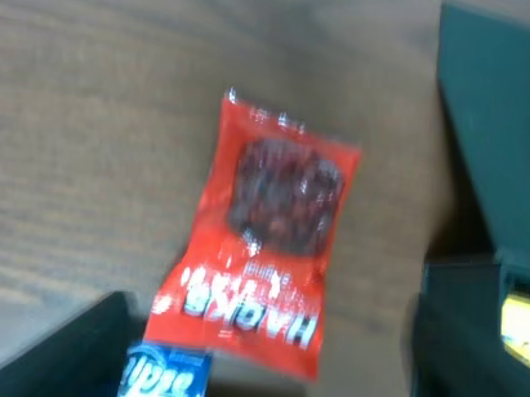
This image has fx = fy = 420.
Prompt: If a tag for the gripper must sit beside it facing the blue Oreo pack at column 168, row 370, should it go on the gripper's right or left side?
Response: Left.

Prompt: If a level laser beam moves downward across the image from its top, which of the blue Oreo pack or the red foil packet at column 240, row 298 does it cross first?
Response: The red foil packet.

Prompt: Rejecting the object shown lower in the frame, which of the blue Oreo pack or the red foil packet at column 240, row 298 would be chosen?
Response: The red foil packet.

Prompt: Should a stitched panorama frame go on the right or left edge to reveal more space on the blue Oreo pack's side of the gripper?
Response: Left.

